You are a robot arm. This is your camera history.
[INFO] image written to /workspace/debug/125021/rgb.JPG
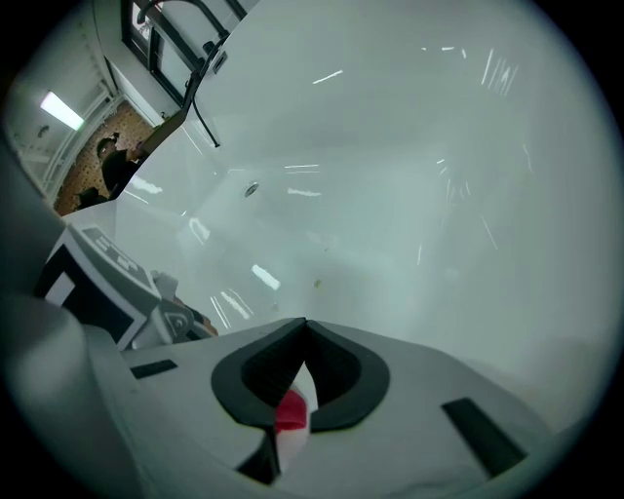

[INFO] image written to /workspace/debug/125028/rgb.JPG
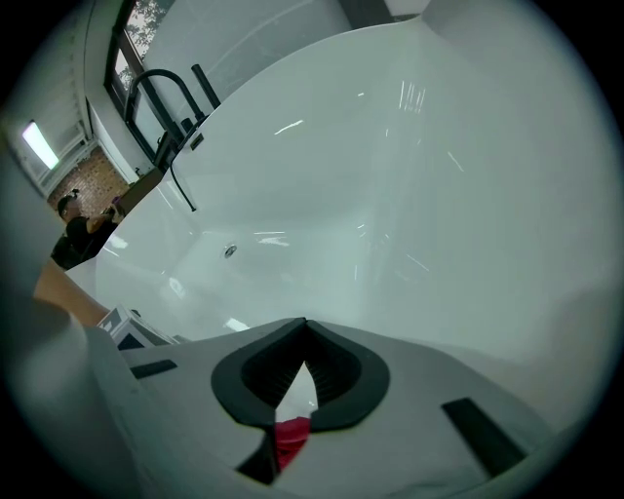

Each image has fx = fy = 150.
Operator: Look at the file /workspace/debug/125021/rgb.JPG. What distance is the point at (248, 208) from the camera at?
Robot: 0.378 m, roughly.
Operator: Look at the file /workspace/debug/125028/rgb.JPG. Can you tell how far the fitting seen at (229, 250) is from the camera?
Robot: That's 0.543 m.
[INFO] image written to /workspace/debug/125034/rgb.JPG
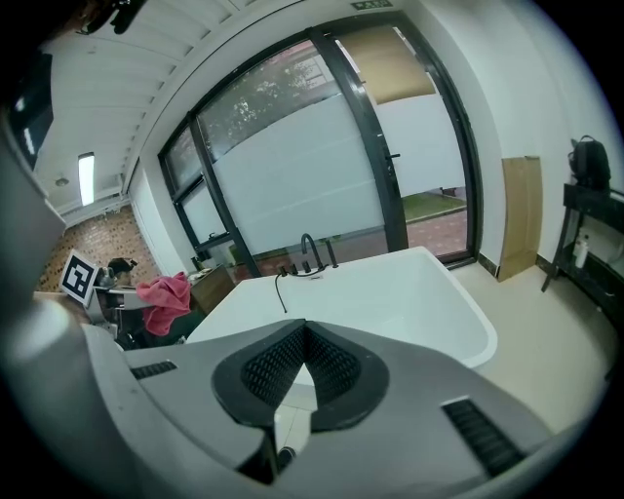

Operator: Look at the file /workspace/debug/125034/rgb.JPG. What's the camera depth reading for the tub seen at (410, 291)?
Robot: I'd estimate 0.787 m.
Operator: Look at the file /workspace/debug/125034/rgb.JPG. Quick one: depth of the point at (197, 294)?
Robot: Somewhere near 1.044 m.
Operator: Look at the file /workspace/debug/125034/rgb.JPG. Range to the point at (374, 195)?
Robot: It's roughly 1.114 m from the lens.
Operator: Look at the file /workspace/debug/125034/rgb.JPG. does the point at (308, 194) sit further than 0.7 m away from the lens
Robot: Yes
